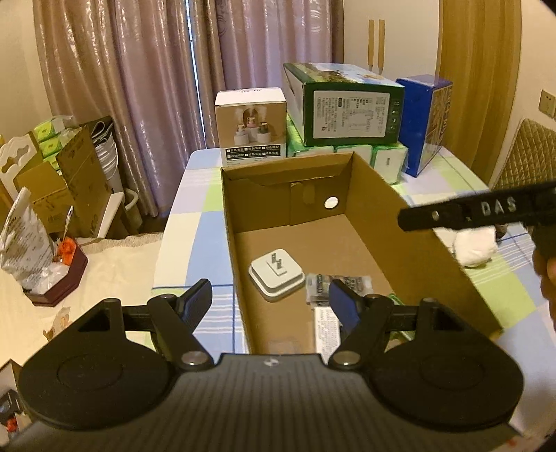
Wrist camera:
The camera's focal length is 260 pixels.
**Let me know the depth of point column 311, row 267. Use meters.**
0.381 meters

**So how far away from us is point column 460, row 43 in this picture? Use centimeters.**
50.3 centimeters

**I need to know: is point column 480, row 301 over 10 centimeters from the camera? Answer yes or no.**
Yes

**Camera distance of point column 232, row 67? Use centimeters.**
122.6 centimeters

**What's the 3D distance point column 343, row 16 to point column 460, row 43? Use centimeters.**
80.6 centimeters

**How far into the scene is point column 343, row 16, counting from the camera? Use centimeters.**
105.0 centimeters

